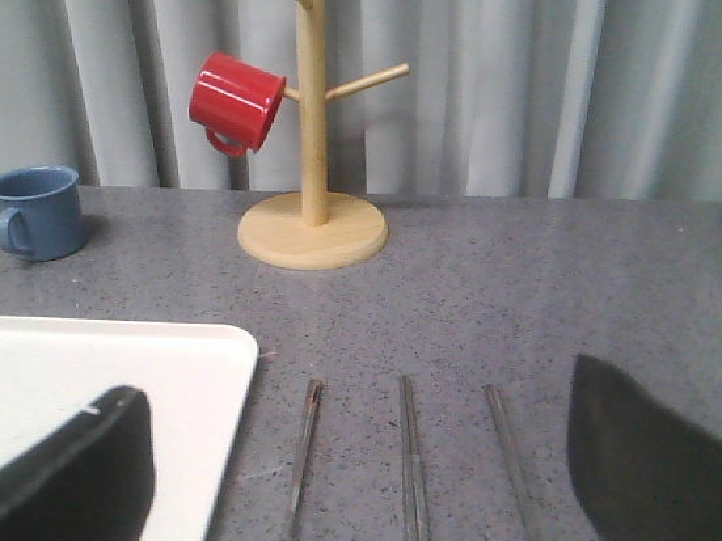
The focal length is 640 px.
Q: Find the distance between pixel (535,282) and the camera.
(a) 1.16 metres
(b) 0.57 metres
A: (b) 0.57 metres
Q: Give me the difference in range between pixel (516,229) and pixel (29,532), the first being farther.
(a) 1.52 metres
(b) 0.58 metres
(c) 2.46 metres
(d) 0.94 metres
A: (b) 0.58 metres
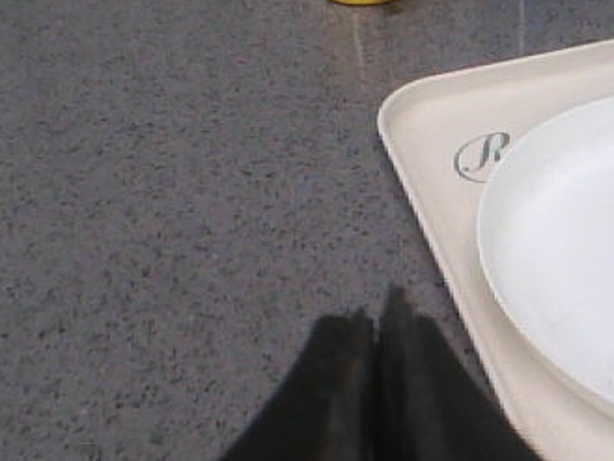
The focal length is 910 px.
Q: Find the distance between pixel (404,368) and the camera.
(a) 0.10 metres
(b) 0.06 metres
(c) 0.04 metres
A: (a) 0.10 metres
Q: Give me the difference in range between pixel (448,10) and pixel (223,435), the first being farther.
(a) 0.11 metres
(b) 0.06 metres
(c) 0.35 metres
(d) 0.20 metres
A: (d) 0.20 metres
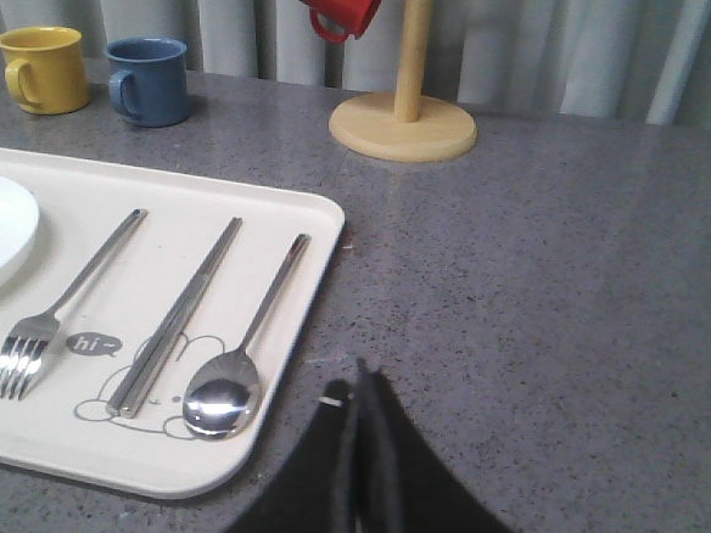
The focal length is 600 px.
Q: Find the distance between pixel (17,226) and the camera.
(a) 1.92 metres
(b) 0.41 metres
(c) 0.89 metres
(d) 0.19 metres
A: (b) 0.41 metres
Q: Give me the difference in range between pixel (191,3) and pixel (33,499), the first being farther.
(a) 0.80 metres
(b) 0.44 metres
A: (b) 0.44 metres
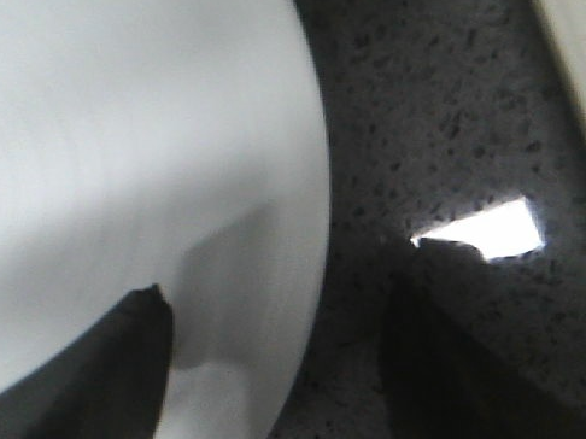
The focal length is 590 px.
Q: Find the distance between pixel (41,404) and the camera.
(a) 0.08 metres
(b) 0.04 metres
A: (a) 0.08 metres
